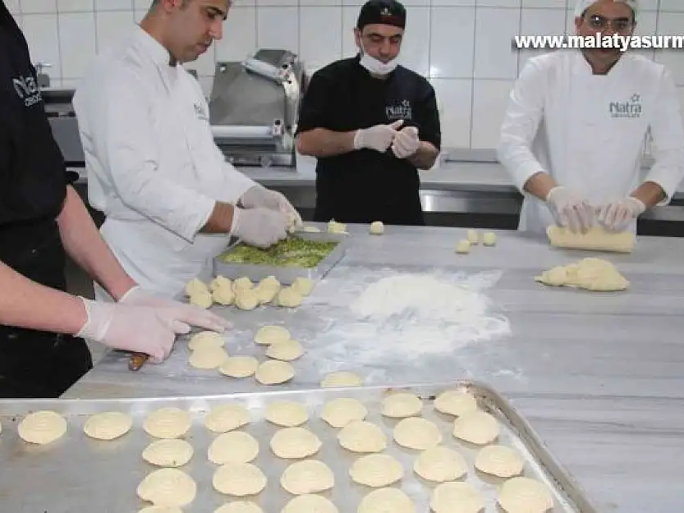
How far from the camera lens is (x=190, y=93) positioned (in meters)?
2.31

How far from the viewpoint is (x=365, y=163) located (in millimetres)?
2961

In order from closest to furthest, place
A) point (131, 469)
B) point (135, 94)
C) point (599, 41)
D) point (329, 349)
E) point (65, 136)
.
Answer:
point (131, 469) → point (329, 349) → point (135, 94) → point (599, 41) → point (65, 136)

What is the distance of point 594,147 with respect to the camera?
8.85 ft

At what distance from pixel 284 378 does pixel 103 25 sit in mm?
3361

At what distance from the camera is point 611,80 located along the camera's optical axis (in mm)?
2648

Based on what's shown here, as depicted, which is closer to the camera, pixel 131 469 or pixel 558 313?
pixel 131 469

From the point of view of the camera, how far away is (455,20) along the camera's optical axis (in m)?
3.82

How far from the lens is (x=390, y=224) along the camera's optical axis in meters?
2.99

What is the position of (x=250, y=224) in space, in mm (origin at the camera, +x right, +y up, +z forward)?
(-258, 91, 2008)

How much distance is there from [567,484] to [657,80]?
2.16 meters

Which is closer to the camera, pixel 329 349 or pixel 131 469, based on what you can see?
pixel 131 469

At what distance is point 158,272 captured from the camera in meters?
2.18

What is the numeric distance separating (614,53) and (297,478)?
2205 millimetres

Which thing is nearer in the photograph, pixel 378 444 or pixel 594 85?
pixel 378 444

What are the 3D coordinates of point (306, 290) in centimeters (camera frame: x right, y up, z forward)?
(-9, -9, 175)

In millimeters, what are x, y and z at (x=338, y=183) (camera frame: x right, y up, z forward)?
(-14, 308, 2996)

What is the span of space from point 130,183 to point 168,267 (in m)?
0.36

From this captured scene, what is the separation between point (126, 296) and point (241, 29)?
2643 mm

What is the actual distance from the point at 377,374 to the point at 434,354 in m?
0.15

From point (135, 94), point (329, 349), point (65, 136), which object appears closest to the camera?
point (329, 349)

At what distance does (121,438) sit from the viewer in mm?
1052

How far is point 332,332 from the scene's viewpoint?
1.53 m
